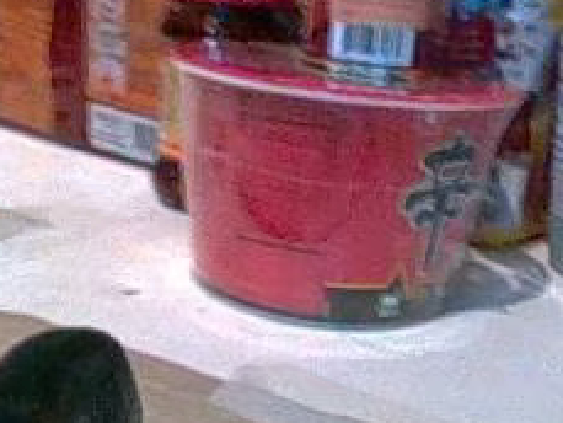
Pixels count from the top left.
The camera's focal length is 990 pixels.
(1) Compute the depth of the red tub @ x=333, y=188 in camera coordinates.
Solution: It's about 33.0 cm away.
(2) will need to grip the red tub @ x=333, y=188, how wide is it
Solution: 10.6 cm, roughly.
